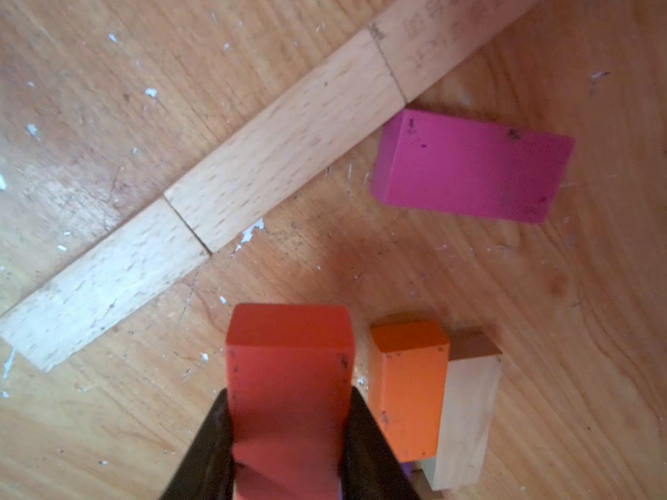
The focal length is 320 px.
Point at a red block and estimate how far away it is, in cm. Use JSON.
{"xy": [290, 344], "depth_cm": 7.2}
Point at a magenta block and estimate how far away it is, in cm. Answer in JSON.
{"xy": [452, 165], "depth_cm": 10.3}
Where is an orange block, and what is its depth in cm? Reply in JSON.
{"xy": [410, 348], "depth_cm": 12.6}
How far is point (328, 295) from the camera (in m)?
0.132
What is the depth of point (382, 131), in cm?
11.2
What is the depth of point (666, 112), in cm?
12.0
